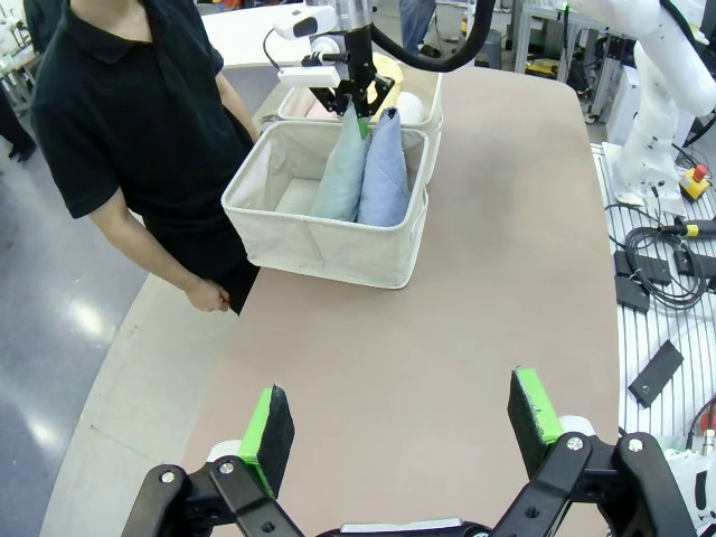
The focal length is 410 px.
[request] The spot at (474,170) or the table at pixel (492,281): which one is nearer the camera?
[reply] Closer: the table at pixel (492,281)
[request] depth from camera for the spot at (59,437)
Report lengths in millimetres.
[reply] About 1385 mm.
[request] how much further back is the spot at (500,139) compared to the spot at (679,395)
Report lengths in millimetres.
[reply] About 211 mm further away.
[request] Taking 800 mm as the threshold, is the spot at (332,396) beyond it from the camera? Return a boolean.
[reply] false
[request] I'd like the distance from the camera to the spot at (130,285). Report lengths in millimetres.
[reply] Estimated at 1815 mm.
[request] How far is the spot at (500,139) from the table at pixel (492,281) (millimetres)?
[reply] Around 368 mm.
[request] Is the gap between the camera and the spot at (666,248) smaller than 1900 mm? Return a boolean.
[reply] true
